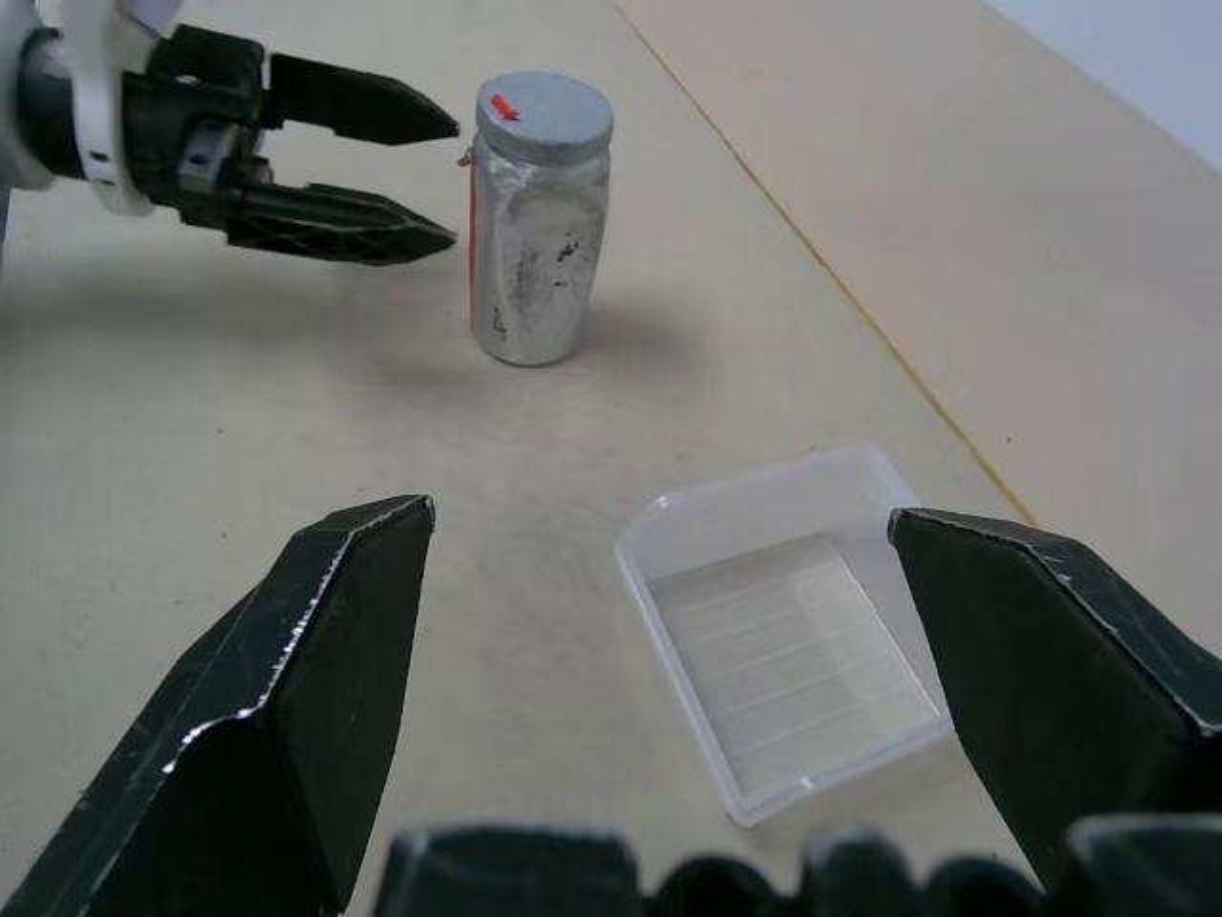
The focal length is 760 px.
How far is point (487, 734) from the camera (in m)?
0.23
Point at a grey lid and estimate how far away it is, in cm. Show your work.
Location: (566, 119)
Opposite edges: (478, 119), (611, 119)
Apparent span = 611 - 478 = 133 px
Actual span ≈ 4.7 cm
Distance from the camera = focal length · actual span / apparent span = 760 · 4.7 / 133 = 26.9 cm
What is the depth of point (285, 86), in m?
0.30
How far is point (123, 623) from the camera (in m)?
0.23
